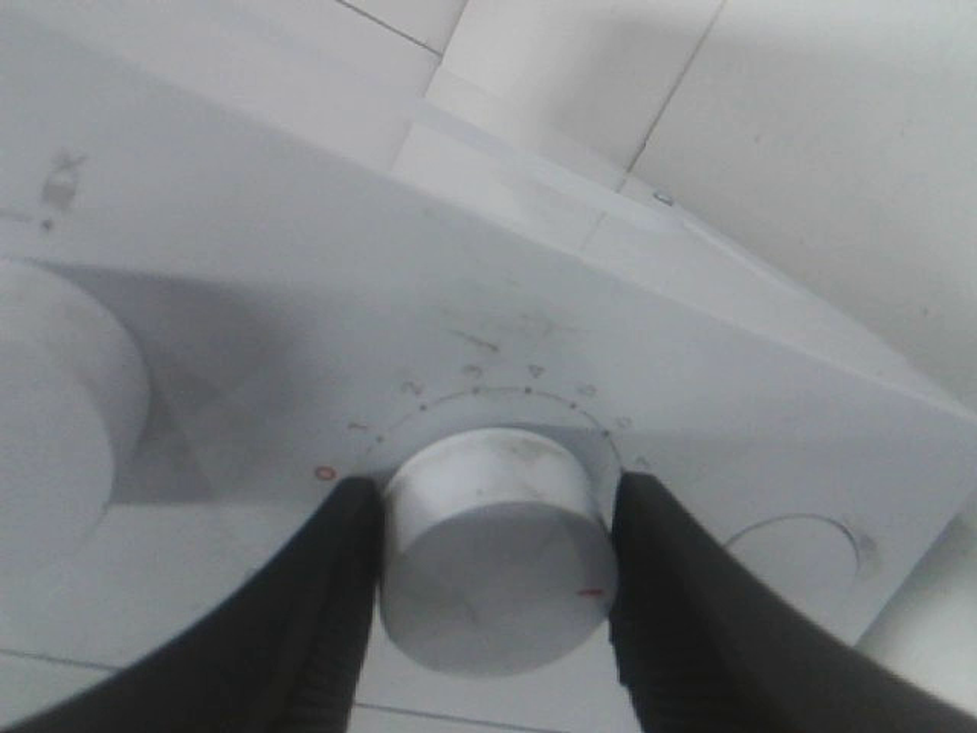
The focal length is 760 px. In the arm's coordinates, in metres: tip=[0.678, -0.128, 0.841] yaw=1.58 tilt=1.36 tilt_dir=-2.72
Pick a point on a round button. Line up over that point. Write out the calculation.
Round button: at (796, 552)
Spot straight below the gripper: (490, 535)
Gap right in the image ≈ 0.008 m
Gap up in the image ≈ 0.009 m, after correcting for the viewing angle (in raw pixels, the point is below the landing spot)
Image right, in the arm's axes = (cos(yaw), sin(yaw)) = (cos(1.58), sin(1.58)) = (-0.009, 1.000)
Image up, in the arm's axes = (-sin(yaw), cos(yaw)) = (-1.000, -0.009)
Move = gap right × image right + gap up × image up = 0.008 × (-0.009, 1.000) + 0.009 × (-1.000, -0.009) = (-0.009, 0.008) m
Goal = tip + move = (0.678, -0.128) + (-0.009, 0.008) = (0.669, -0.120) m
Length of the move = √((-0.009)² + 0.008²) = 0.012 m
Lined up before moving (within 0.02 m)? 0.012 < 0.02, so yes
